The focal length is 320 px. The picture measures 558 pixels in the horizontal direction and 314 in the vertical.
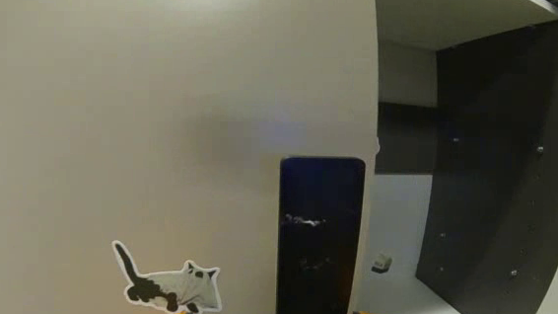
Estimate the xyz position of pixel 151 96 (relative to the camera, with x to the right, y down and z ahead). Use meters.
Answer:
(-0.056, -0.031, 0.128)

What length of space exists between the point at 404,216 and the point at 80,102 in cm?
48.8

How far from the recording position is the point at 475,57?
14.04 inches

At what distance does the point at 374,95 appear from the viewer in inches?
5.55

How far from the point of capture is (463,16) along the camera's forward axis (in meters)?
0.284

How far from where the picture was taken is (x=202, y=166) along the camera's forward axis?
135 mm

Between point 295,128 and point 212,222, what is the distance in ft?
0.199

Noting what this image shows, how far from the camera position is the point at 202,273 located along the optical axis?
0.460 ft

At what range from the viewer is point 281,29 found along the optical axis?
0.133m

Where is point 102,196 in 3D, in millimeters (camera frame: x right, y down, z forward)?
(-82, 20, 129)

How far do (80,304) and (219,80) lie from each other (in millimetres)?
156

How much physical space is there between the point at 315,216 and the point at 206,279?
0.250ft

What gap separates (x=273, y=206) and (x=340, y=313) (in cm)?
6.1

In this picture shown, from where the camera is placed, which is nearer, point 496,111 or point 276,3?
point 276,3

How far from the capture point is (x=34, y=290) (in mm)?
127

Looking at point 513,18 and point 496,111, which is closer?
point 513,18

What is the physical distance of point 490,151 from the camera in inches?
13.45

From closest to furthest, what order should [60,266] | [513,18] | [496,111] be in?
[60,266], [513,18], [496,111]

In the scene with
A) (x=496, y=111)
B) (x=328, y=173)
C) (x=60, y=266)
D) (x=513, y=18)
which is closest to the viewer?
(x=328, y=173)

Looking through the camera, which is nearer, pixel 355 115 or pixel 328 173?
pixel 328 173

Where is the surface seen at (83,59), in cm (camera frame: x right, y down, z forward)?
(-9.1, -5.4, 12.1)

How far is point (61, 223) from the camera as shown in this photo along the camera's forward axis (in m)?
0.127

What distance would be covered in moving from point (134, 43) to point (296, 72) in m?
0.075
